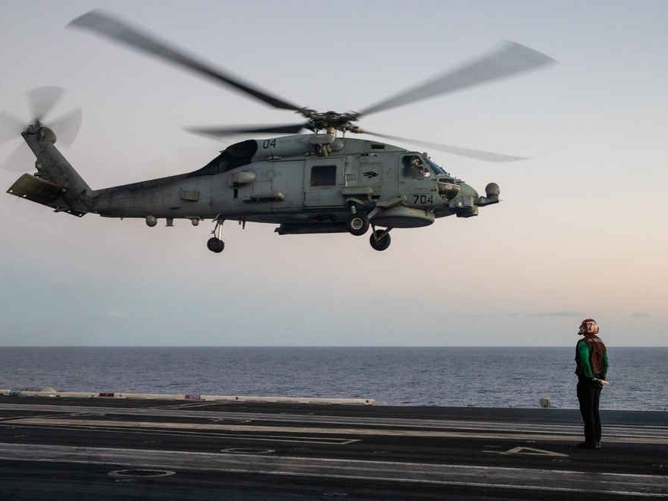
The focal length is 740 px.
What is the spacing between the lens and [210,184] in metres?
25.5

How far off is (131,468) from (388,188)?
43.8 feet

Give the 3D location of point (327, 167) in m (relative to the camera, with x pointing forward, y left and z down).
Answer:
(23.70, 0.19, -2.69)

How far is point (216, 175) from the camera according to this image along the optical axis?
25524 mm

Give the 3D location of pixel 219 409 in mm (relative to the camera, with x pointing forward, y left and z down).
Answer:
(23861, 3710, 5143)

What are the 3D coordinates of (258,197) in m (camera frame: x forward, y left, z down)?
(24.30, 2.50, -1.73)

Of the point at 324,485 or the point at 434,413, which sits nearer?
the point at 324,485

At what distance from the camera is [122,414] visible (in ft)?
71.5

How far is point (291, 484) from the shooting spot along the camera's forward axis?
10.4 m

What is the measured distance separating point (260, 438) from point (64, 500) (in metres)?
6.78

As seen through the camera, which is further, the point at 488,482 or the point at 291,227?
the point at 291,227

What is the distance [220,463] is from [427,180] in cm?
1285

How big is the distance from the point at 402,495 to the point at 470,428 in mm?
8950

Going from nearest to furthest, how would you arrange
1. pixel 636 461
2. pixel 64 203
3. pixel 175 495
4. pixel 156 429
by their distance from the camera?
pixel 175 495
pixel 636 461
pixel 156 429
pixel 64 203

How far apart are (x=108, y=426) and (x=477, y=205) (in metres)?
12.5

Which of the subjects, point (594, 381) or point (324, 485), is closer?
point (324, 485)

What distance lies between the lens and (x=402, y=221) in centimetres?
2310

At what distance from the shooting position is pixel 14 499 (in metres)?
9.46

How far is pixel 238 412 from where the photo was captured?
74.3 ft

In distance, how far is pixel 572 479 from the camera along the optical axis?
1036 centimetres

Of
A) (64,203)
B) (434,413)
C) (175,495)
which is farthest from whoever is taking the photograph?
(64,203)

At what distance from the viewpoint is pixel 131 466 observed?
478 inches

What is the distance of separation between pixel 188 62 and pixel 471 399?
62.7 meters
